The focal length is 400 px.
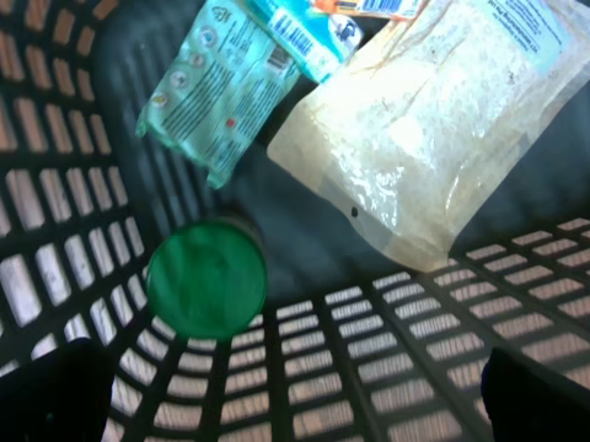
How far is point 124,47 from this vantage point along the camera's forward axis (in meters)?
0.274

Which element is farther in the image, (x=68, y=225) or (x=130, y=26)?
(x=130, y=26)

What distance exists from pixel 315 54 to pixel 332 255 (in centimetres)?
14.3

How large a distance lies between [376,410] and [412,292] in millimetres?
106

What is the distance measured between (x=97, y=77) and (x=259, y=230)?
0.500 ft

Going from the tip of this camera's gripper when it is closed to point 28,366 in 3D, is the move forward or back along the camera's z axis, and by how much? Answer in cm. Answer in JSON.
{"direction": "back", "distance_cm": 1.9}

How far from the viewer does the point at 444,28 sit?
0.258 metres

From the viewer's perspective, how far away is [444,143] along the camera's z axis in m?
0.275

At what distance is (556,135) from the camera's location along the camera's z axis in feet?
0.992

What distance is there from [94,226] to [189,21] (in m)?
0.157

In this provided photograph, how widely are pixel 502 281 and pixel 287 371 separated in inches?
5.57

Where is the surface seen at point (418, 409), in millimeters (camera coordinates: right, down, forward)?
(51, 78, 164)

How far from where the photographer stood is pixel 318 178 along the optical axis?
27.4 cm

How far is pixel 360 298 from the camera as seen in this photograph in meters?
0.273

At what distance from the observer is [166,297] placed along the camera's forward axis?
0.217 meters

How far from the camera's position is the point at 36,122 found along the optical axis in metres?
0.196

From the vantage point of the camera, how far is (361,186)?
28.4 cm

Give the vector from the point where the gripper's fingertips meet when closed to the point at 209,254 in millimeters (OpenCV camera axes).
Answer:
(-45, -16, 120)

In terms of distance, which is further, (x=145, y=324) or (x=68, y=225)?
(x=145, y=324)

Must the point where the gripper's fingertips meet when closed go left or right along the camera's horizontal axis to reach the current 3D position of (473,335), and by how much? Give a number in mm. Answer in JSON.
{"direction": "right", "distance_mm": 92}

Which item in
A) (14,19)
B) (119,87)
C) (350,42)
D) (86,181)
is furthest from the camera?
(119,87)

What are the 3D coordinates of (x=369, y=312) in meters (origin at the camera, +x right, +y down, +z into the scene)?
(0.047, 0.058, 0.252)

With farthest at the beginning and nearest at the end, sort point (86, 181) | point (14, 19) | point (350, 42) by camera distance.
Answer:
1. point (350, 42)
2. point (86, 181)
3. point (14, 19)

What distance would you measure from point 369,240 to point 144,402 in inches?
6.91

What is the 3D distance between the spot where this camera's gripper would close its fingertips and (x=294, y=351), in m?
0.141

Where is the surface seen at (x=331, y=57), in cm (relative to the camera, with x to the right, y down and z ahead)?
(2.2, -9.9, 24.2)

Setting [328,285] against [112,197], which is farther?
[328,285]
